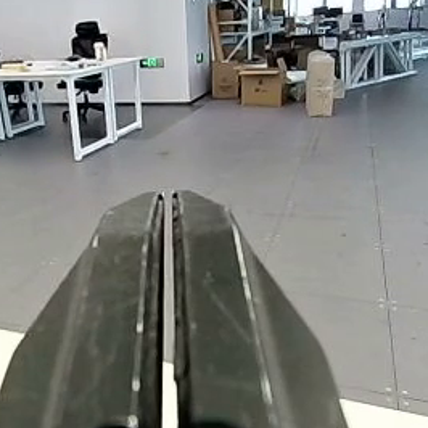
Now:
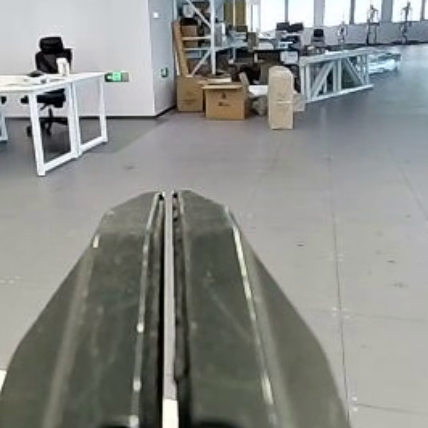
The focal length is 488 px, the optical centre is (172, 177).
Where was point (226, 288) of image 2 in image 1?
on the gripper
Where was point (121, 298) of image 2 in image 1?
on the gripper
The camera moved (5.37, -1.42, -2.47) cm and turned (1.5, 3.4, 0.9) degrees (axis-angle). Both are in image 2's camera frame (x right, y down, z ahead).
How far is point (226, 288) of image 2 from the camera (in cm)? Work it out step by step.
Same point in image 1: it moves with the camera, so can't triangulate
Depth by eye ≈ 6.4 cm
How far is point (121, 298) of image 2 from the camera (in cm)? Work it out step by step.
Same point in image 1: it moves with the camera, so can't triangulate
Depth by eye ≈ 6.7 cm
